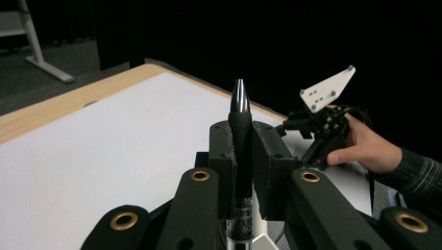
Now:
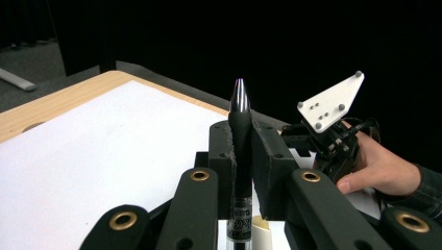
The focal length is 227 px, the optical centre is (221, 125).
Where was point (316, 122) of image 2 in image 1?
[312, 104]
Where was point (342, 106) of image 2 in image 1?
[333, 92]
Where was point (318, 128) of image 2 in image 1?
[313, 109]
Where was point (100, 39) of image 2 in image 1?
[132, 37]
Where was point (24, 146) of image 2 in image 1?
[88, 116]
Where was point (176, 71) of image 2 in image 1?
[199, 69]
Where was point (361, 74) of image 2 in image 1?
[352, 68]
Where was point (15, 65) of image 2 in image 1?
[57, 59]
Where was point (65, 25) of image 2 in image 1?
[102, 24]
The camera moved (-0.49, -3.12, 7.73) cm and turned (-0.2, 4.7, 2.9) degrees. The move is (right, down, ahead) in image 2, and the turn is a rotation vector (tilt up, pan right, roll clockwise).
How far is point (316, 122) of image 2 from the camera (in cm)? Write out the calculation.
Match in image 1: (312, 104)
Lens distortion: small
With the camera's turn undone = (312, 104) rotated by (0.2, -4.7, -2.9) degrees = (290, 100)
Disparity in x = 290 − 316 = -26 px
Pixels from centre = 290 − 221 = 69 px
Depth = (focal length × move right − pixels from centre × move ahead) ÷ disparity = (227 × (-0.49) − 69 × 7.73) ÷ (-26) = (-111.23 − 533.37) ÷ (-26) = -644.6 ÷ (-26) = 24.8 cm
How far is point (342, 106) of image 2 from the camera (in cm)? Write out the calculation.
Match in image 1: (333, 92)
Lens distortion: small
With the camera's turn undone = (333, 92) rotated by (0.2, -4.7, -2.9) degrees = (309, 87)
Disparity in x = 309 − 342 = -33 px
Pixels from centre = 309 − 221 = 88 px
Depth = (focal length × move right − pixels from centre × move ahead) ÷ disparity = (227 × (-0.49) − 88 × 7.73) ÷ (-33) = (-111.23 − 680.24) ÷ (-33) = -791.47 ÷ (-33) = 24.0 cm
